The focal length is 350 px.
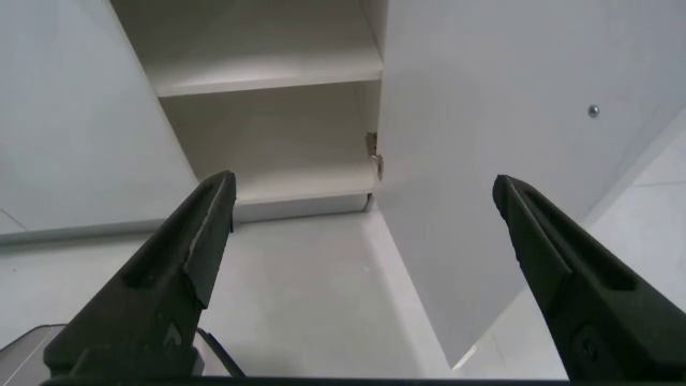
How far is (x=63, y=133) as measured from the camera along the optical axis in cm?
59.8

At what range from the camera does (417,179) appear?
53.5cm

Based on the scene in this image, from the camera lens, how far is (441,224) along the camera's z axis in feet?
1.600

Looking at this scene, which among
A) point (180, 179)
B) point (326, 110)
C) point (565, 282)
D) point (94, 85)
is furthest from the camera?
point (326, 110)

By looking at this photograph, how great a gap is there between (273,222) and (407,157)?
17.34 inches

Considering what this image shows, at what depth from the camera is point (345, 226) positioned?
85.7 centimetres

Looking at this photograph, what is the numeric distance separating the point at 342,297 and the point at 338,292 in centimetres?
1.5

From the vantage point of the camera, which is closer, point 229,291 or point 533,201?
point 533,201

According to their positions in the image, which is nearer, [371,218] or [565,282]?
[565,282]

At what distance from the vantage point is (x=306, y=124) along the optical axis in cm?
91.3

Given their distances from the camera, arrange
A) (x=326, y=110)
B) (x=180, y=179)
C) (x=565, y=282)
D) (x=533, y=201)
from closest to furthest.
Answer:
(x=565, y=282) → (x=533, y=201) → (x=180, y=179) → (x=326, y=110)

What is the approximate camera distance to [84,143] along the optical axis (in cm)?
61.6

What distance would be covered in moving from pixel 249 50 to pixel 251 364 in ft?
1.934

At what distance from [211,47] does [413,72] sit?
392 millimetres

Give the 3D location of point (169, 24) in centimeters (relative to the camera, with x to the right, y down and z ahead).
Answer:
(-33.1, -32.5, 68.0)

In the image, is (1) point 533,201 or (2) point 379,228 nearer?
(1) point 533,201

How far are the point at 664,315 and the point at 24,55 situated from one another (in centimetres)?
69.1

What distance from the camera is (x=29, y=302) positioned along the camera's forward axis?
76.8 cm

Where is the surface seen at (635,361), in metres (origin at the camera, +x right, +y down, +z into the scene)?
(0.055, 0.032, 0.065)

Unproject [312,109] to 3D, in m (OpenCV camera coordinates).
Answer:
(-0.075, -0.219, 0.945)

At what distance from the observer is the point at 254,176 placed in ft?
2.677

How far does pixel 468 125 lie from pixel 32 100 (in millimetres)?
640

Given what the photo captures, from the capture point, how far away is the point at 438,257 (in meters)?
0.517
